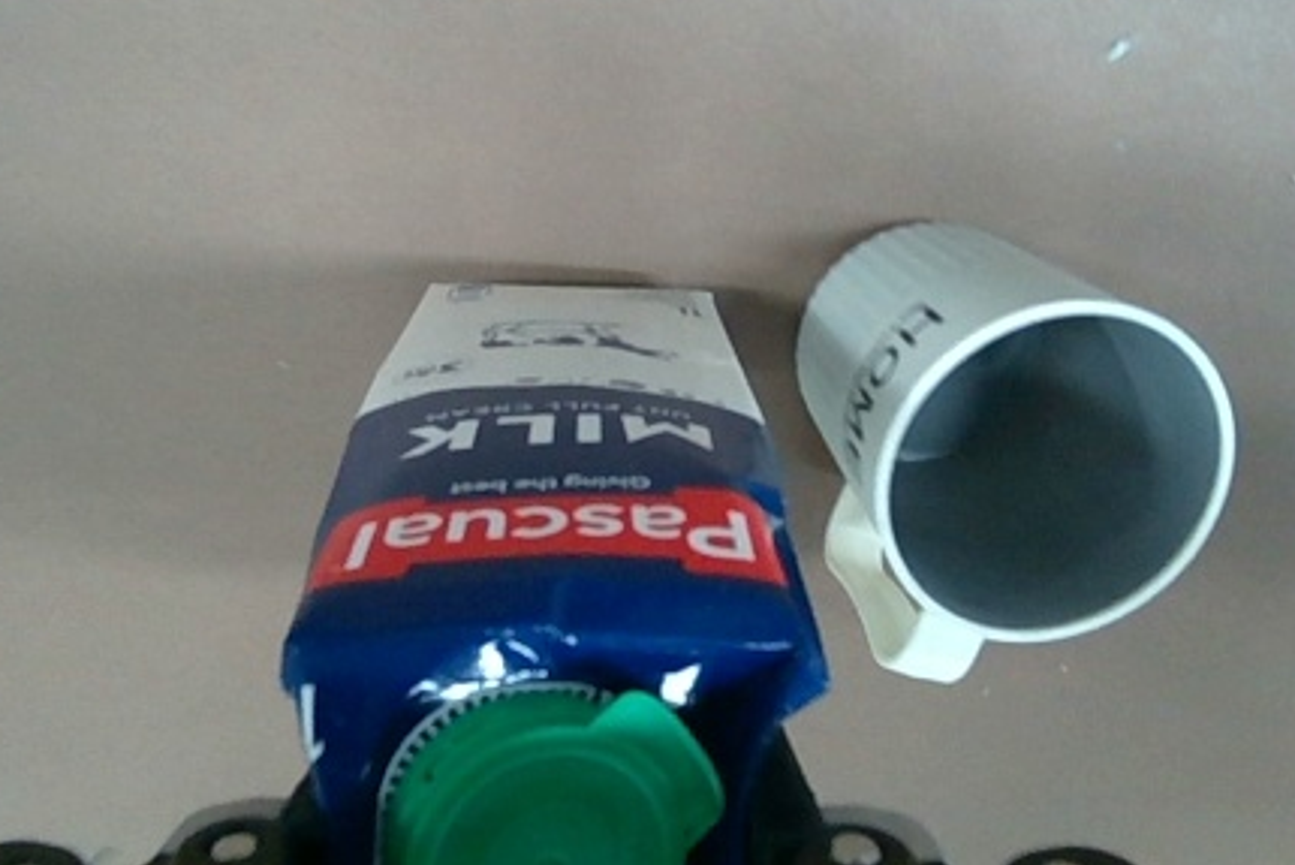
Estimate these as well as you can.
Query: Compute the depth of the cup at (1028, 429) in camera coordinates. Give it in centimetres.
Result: 31.9 centimetres.
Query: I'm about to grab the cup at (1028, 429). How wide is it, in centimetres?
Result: 8.0 centimetres.
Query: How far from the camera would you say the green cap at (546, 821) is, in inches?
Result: 4.6 inches.
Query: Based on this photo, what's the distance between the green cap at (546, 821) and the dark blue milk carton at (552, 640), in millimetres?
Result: 18 millimetres.
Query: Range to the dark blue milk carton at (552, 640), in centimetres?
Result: 12.3 centimetres.
